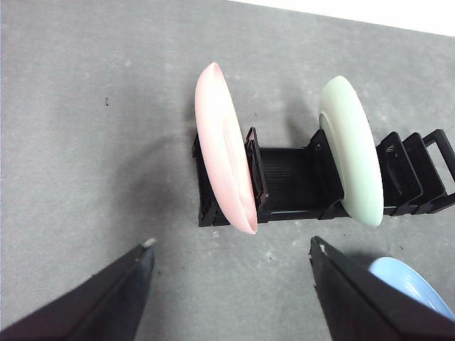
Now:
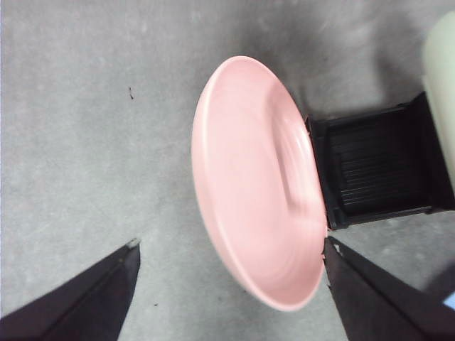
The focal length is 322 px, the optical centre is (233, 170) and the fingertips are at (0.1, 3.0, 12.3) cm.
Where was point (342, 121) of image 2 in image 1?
[266, 149]
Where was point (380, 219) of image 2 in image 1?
[289, 219]
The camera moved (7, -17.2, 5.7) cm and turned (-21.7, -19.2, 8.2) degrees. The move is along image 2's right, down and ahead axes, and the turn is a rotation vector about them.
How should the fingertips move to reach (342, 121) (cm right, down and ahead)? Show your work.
Same point in image 1: (266, 149)
Lens distortion: small
With the camera's turn undone = (266, 149) rotated by (21.7, 19.2, -8.2) degrees = (381, -8)
Shift in y = -8 - 121 = -129 px
Pixels from centre = -8 - 170 = -178 px
Depth = (focal length × move down - pixels from centre × move ahead) / shift = (322 × (-17.2) - (-178) × 5.7) / (-129) = (-5538.4 - (-1014.6)) / (-129) = -4523.8 / (-129) = 35.1 cm
Right of the camera = (x - centre x) × depth / focal length = (342 - 233) × 35.1 / 322 = 11.9 cm
Down from the camera = (y - centre y) × depth / focal length = (121 - 170) × 35.1 / 322 = -5.3 cm
From the fingertips = (right, down, depth) - fingertips = (11.9, -5.3, 35.1) - (0.1, 3.0, 12.3) = (11.8, -8.3, 22.8) cm
Would the fingertips close on that exact spot? no
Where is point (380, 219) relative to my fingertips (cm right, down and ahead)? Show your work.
Same point in image 1: (289, 219)
Lens distortion: small
With the camera's turn undone = (289, 219) rotated by (21.7, 19.2, -8.2) degrees = (414, 74)
Shift in y = 74 - 219 = -145 px
Pixels from centre = 74 - 170 = -96 px
Depth = (focal length × move down - pixels from centre × move ahead) / shift = (322 × (-17.2) - (-96) × 5.7) / (-145) = (-5538.4 - (-547.2)) / (-145) = -4991.2 / (-145) = 34.4 cm
Right of the camera = (x - centre x) × depth / focal length = (380 - 233) × 34.4 / 322 = 15.7 cm
Down from the camera = (y - centre y) × depth / focal length = (219 - 170) × 34.4 / 322 = 5.2 cm
From the fingertips = (right, down, depth) - fingertips = (15.7, 5.2, 34.4) - (0.1, 3.0, 12.3) = (15.6, 2.2, 22.1) cm
Would the fingertips close on that exact spot? no
